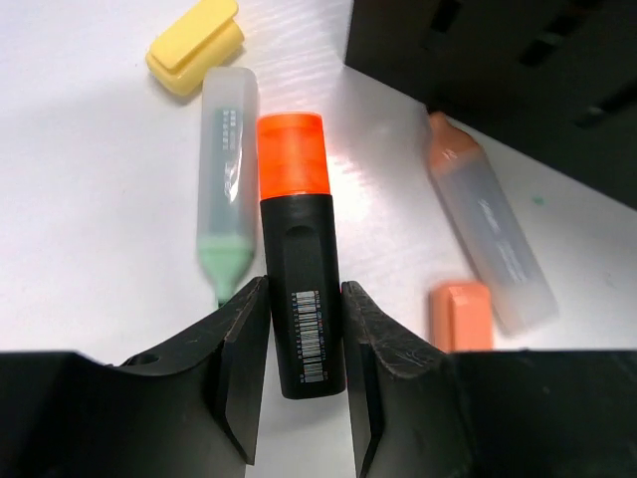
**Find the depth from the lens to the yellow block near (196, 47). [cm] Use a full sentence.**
The yellow block near (196, 47) lies at roughly 16 cm from the camera.

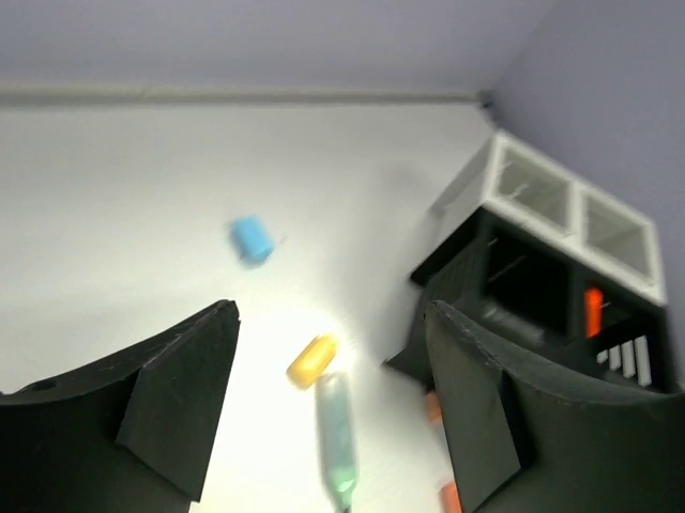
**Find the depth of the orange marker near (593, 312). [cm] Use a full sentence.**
The orange marker near (593, 312) lies at roughly 33 cm from the camera.

